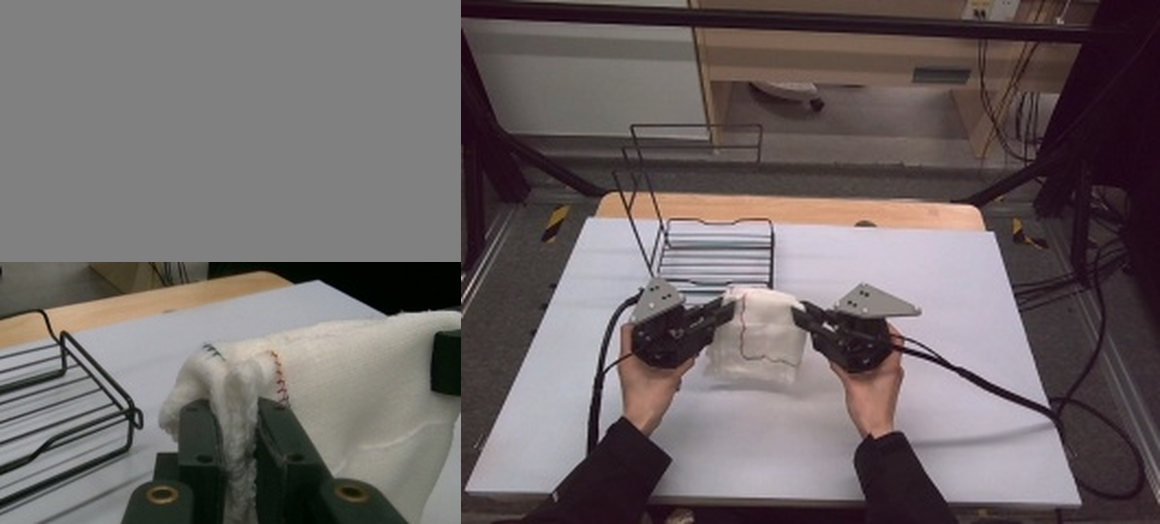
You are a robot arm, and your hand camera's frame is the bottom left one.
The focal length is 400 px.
Q: I want to know how far point [278, 302] is from the camera. Measure in inches.
A: ~21.3 inches.
Q: camera to point [120, 444] distance pls
Measure in inches.
A: ~11.2 inches.
Q: I'd like the distance from the camera to the cloth at [352, 394]. Measure in inches.
A: ~4.8 inches.
Q: What is the depth value of point [37, 440]? Measure in inches.
A: ~10.7 inches.
Q: Depth to point [227, 370], please. Measure in inches.
A: ~3.7 inches.
Q: I need to know which is nearer the camera, point [120, 266] or point [445, 406].
A: Point [445, 406].
Q: What is the true 3D distance from the cloth at [352, 394] to point [120, 266]? Measure in inches.
A: ~72.2 inches.
Q: Taking depth into account, what's the distance between point [445, 406] and point [120, 444]? Measure in inches.
A: ~8.3 inches.
